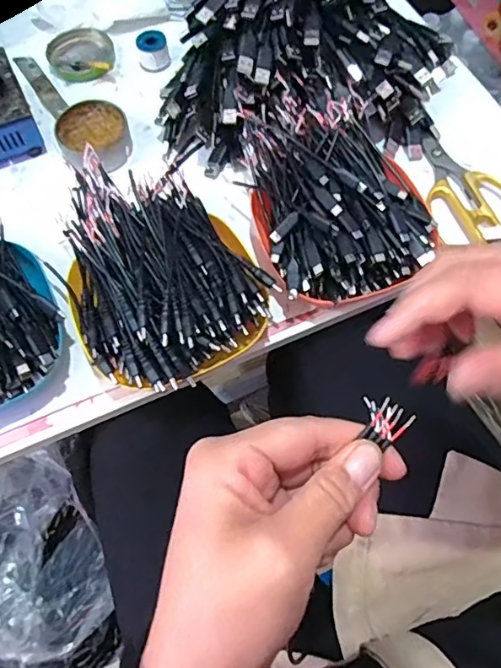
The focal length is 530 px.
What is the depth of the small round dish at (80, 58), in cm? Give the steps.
Edge pixels: (45, 55), (115, 55)
Physical size ≈ 7.1 cm
Size in pixels = 115 - 45 = 70 px
Distance from the camera = focal length * physical size / size in pixels = 530 * 7.1 / 70 = 53.8 cm
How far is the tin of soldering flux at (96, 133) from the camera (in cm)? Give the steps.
Edge pixels: (54, 136), (131, 136)
Physical size ≈ 7.0 cm
Size in pixels = 131 - 54 = 77 px
Distance from the camera = focal length * physical size / size in pixels = 530 * 7.0 / 77 = 48.2 cm
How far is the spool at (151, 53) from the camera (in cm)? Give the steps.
Edge pixels: (148, 29), (157, 72)
Physical size ≈ 4.4 cm
Size in pixels = sqrt((157 - 148)^2 + (72 - 29)^2) = 44 px
Distance from the camera = focal length * physical size / size in pixels = 530 * 4.4 / 44 = 53.0 cm
